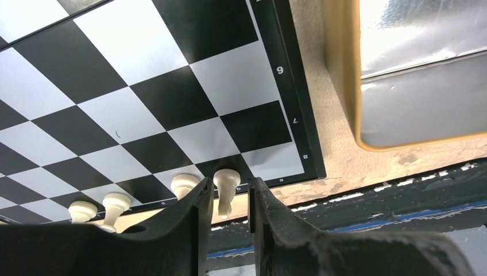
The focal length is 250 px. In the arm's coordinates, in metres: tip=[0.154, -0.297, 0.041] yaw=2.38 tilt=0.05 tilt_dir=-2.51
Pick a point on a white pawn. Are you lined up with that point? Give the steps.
White pawn: pixel (225, 177)
Spot straight below the gripper: (234, 165)
Gap right in the image: about -0.005 m
Gap up in the image: about -0.006 m
Image right, in the arm's axes = (cos(yaw), sin(yaw)) = (cos(2.38), sin(2.38)) = (-0.724, 0.690)
Image up, in the arm's axes = (-sin(yaw), cos(yaw)) = (-0.690, -0.724)
Move = gap right * image right + gap up * image up = -0.005 * (-0.724, 0.690) + (-0.006) * (-0.690, -0.724) = (0.008, 0.001) m
Goal = tip + move = (0.154, -0.297) + (0.008, 0.001) = (0.162, -0.296) m
Distance to move = sqrt(0.008^2 + 0.001^2) = 0.008 m
Lined up (within 0.02 m)? 0.008 < 0.02, so yes
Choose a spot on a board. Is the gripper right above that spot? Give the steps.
Board: pixel (154, 89)
Spot straight below the gripper: (234, 165)
Gap right in the image: about -0.035 m
Gap up in the image: about 0.058 m
Image right, in the arm's axes = (cos(yaw), sin(yaw)) = (cos(2.38), sin(2.38)) = (-0.724, 0.690)
Image up, in the arm's axes = (-sin(yaw), cos(yaw)) = (-0.690, -0.724)
Move = gap right * image right + gap up * image up = -0.035 * (-0.724, 0.690) + 0.058 * (-0.690, -0.724) = (-0.015, -0.066) m
Goal = tip + move = (0.154, -0.297) + (-0.015, -0.066) = (0.139, -0.363) m
Distance to move = sqrt((-0.015)^2 + (-0.066)^2) = 0.068 m
Lined up (within 0.02 m)? 0.068 >= 0.02, so no
